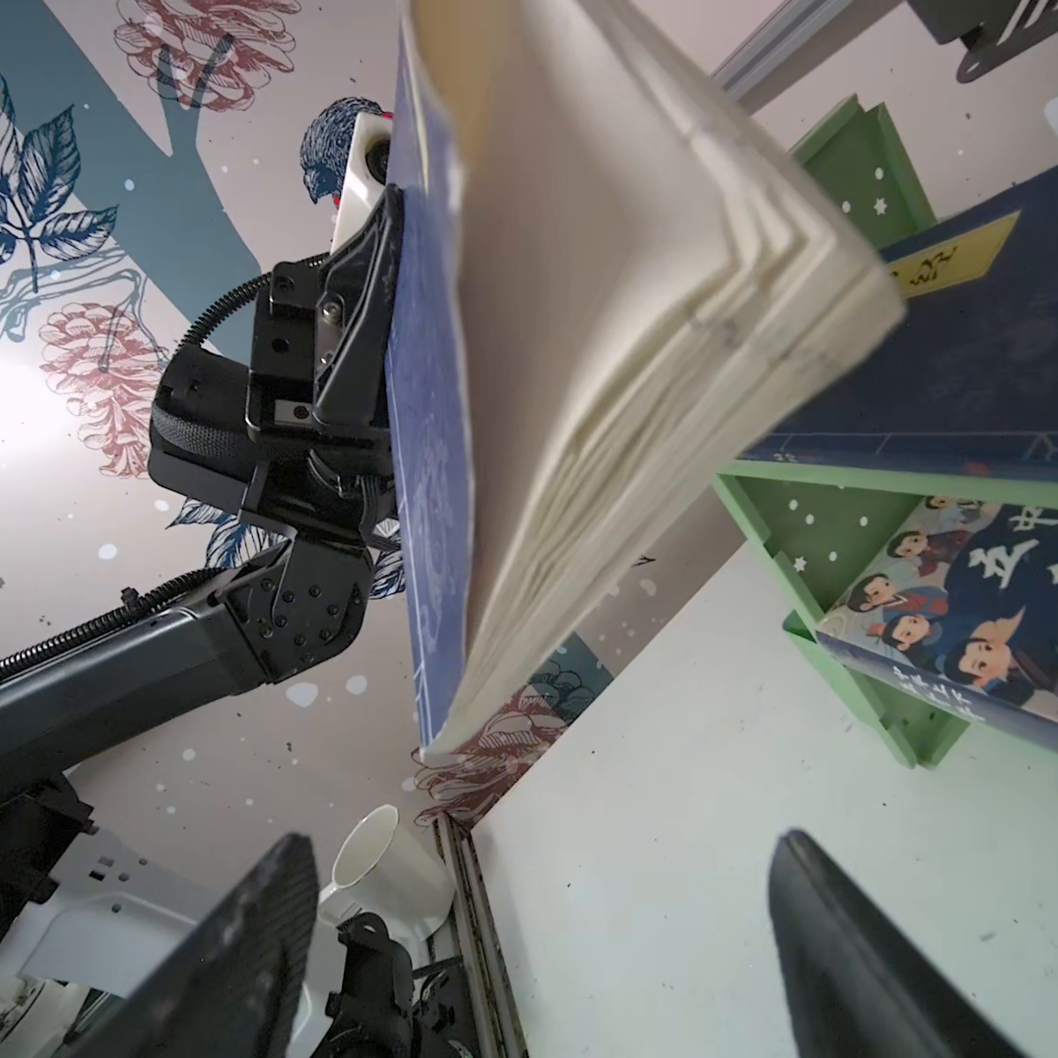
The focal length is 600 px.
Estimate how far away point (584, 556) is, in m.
0.08
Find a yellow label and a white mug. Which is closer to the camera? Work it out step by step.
Yellow label: pixel (955, 262), depth ≈ 24.5 cm
White mug: pixel (391, 879), depth ≈ 58.0 cm
Depths: 24.5 < 58.0
Answer: yellow label
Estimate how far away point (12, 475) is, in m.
0.59
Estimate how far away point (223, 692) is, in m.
0.31
